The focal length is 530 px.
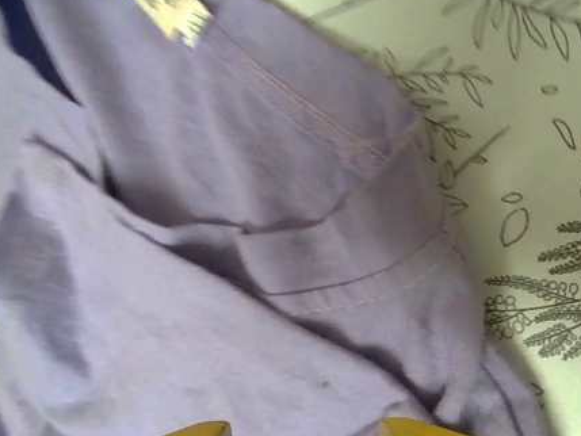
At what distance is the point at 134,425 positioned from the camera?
20.0 cm

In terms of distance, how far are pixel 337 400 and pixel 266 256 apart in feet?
0.14

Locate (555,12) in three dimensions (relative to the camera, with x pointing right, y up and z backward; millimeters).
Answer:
(51, 40, -102)

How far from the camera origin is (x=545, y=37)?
104 mm

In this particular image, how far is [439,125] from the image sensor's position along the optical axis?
11.9 cm

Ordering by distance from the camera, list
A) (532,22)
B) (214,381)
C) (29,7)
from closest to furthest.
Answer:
1. (532,22)
2. (214,381)
3. (29,7)

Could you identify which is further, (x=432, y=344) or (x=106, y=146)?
(x=106, y=146)

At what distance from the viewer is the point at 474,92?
0.11 m

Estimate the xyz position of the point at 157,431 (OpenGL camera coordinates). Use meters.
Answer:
(-0.049, -0.078, -0.191)

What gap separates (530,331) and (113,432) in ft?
0.55

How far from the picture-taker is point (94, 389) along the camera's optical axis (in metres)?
0.21

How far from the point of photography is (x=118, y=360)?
0.20 m

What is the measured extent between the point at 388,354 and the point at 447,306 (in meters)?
0.02

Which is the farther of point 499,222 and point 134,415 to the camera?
point 134,415

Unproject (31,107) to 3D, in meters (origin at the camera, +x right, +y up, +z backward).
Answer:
(-0.104, 0.044, -0.215)

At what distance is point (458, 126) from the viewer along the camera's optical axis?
116mm

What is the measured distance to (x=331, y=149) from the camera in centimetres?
13.5

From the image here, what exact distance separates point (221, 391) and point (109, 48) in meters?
0.12

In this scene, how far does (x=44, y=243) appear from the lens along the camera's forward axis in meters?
0.22

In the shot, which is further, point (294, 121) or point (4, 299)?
point (4, 299)

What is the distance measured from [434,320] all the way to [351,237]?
28mm

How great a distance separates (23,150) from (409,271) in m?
0.17

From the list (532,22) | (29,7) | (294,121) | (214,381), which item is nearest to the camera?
(532,22)
